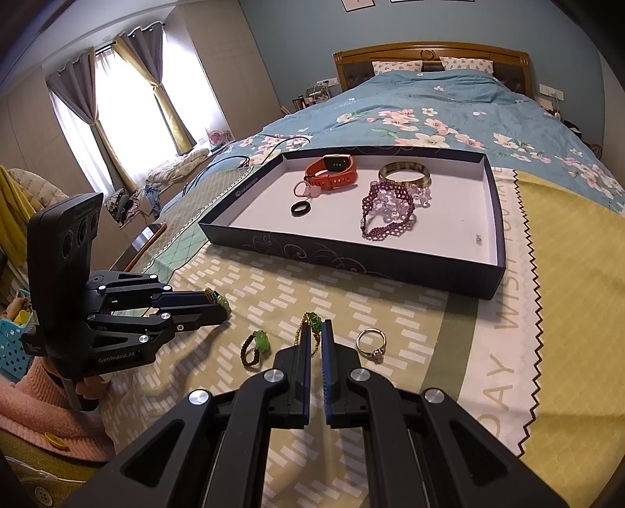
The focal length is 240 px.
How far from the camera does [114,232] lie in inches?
56.86

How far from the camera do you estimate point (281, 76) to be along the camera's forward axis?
211.2cm

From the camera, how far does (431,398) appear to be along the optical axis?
6.2 cm

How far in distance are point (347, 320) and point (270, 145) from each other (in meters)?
0.961

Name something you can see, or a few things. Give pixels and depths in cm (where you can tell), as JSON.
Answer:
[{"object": "green-stone beaded ring", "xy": [258, 345]}, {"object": "black cable", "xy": [275, 148]}, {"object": "dark box tray", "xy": [351, 265], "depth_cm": 17.6}, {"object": "silver ring", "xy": [371, 344]}, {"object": "green stone", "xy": [314, 324]}]

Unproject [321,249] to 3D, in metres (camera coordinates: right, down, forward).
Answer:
(0.006, -0.016, 0.179)

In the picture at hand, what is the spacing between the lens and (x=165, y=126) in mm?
1824

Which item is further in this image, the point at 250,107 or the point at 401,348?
the point at 250,107

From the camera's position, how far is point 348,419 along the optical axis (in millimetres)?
66

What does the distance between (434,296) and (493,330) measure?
0.048 meters

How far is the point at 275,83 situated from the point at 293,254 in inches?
119.97

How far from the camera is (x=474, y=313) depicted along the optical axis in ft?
0.417

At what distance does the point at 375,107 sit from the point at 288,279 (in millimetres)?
841

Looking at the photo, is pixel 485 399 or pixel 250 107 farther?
pixel 250 107

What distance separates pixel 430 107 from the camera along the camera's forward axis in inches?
26.68

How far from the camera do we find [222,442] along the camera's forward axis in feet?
0.154

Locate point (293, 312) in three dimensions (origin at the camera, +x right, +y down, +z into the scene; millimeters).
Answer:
(-15, 31, 172)

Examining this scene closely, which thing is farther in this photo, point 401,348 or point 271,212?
point 271,212
